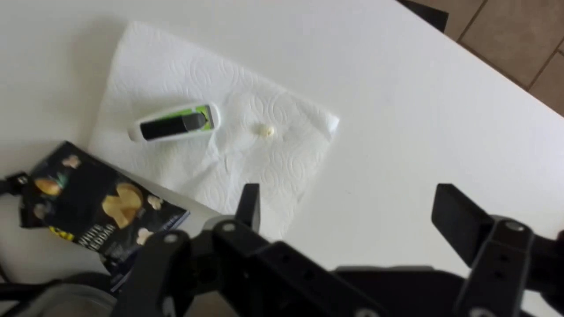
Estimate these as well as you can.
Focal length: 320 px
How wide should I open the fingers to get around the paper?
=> Approximately 6.9 inches
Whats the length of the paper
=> Approximately 11.0 inches
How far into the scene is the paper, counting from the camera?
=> Approximately 15.7 inches
